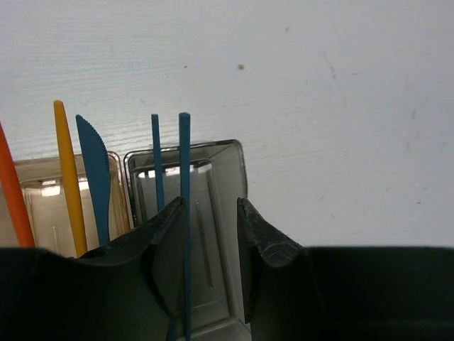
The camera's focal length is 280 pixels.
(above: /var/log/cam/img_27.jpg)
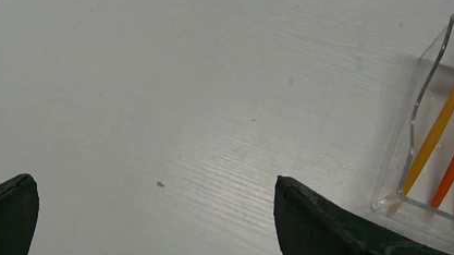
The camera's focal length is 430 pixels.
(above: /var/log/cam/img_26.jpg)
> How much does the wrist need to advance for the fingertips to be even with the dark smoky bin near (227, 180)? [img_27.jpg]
77mm.
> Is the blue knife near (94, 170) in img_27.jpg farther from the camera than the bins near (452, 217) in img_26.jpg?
No.
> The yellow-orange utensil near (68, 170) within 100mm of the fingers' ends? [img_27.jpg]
Yes.
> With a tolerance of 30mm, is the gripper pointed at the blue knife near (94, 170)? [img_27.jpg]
No.
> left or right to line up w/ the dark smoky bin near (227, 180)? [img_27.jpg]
Right.
